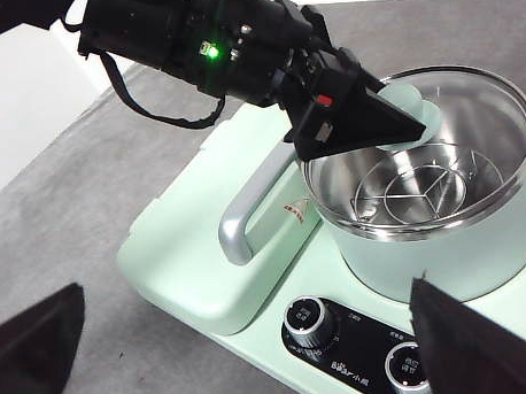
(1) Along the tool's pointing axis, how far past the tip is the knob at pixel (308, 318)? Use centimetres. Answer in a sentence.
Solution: Projected onto the approach axis, the distance from the fingertips to the knob at pixel (308, 318) comes to 21.4cm.
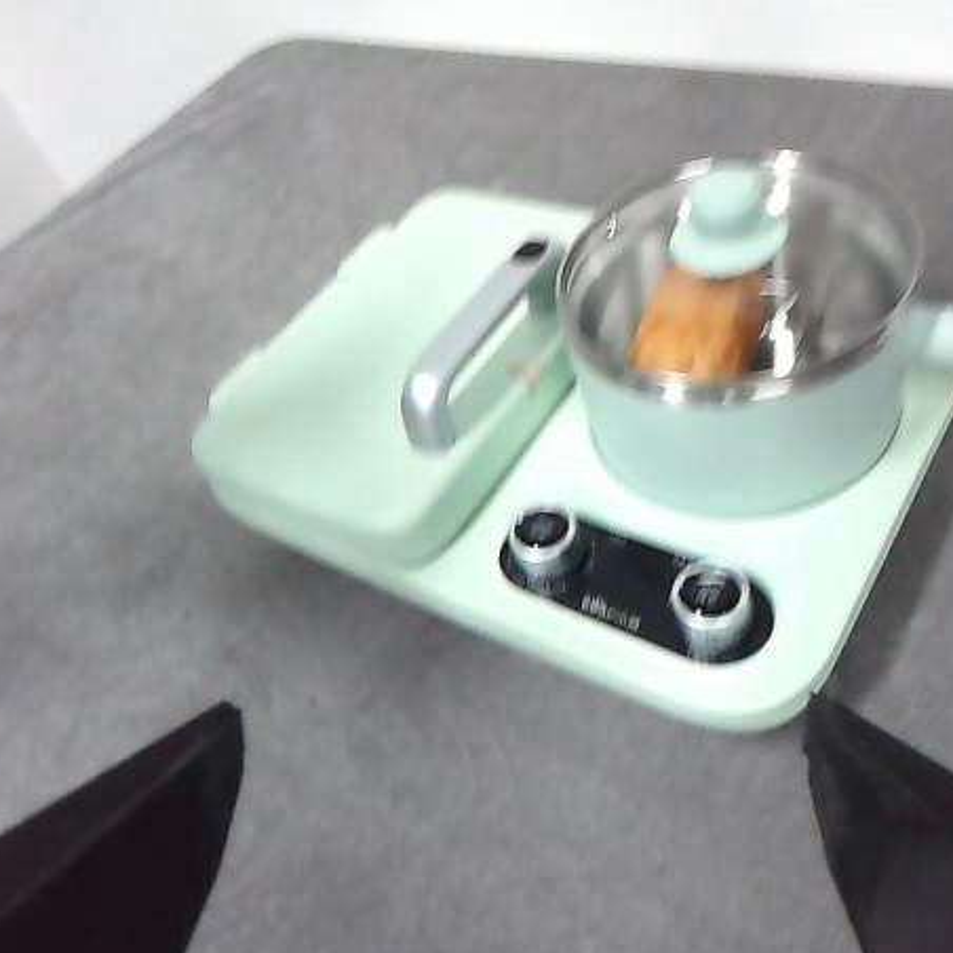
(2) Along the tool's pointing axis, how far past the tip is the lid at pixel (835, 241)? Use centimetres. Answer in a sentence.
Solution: Projected onto the approach axis, the distance from the fingertips to the lid at pixel (835, 241) comes to 36.0cm.
